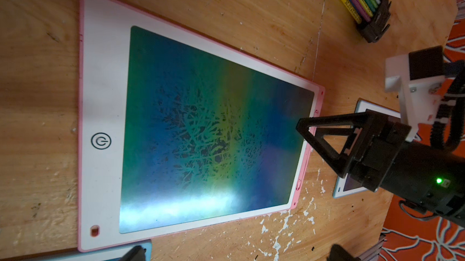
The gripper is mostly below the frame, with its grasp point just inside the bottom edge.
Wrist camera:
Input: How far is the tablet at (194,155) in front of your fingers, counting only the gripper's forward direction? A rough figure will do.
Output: 11 cm
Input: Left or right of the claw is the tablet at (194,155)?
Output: left
